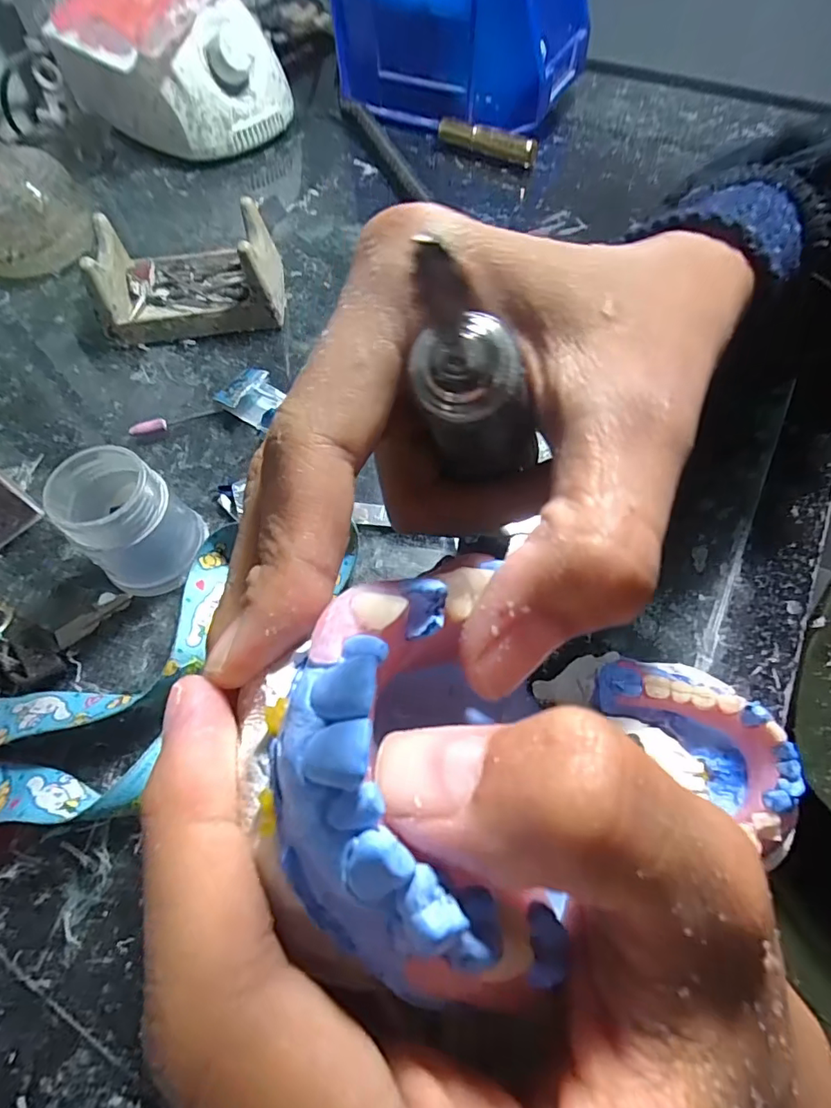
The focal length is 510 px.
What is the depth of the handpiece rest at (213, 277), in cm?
29.3
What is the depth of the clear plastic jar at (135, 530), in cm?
20.9
